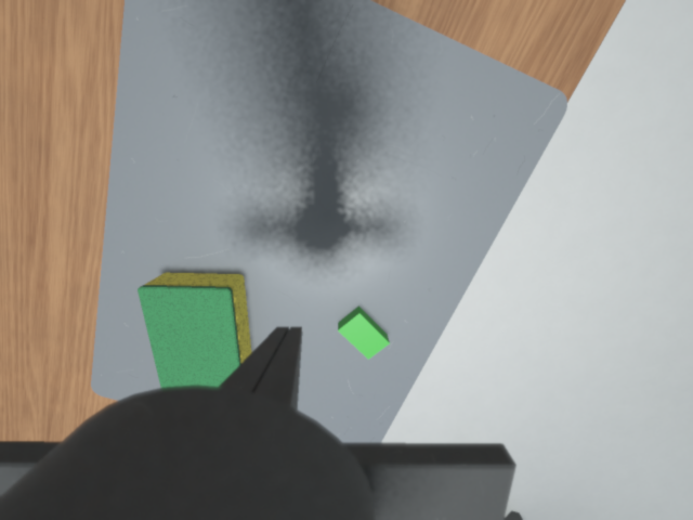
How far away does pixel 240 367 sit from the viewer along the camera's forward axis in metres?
0.094

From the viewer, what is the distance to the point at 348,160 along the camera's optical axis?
0.698ft

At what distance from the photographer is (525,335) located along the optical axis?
1.141 meters

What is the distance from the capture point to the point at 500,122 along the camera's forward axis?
0.205m

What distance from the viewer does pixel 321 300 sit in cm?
25.2

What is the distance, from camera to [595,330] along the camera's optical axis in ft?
3.731

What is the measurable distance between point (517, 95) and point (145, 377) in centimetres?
42.0

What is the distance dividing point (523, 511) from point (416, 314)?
81.59 inches

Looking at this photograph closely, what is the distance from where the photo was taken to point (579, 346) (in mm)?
1161

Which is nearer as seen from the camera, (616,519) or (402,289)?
(402,289)

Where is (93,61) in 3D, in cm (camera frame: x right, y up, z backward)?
(-17.9, 14.1, -19.1)

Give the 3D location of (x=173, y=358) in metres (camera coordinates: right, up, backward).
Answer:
(-0.148, -0.084, -0.231)

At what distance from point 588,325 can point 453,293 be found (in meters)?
1.293

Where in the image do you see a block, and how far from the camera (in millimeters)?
(363, 333), 246 millimeters

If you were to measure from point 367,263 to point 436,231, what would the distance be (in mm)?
66

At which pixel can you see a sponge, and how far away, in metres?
(196,326), 0.221 metres

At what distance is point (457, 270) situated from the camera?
0.243 metres

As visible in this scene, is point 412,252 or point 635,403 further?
point 635,403

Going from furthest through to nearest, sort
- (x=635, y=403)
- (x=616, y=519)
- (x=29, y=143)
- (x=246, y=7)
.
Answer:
(x=616, y=519) → (x=635, y=403) → (x=29, y=143) → (x=246, y=7)
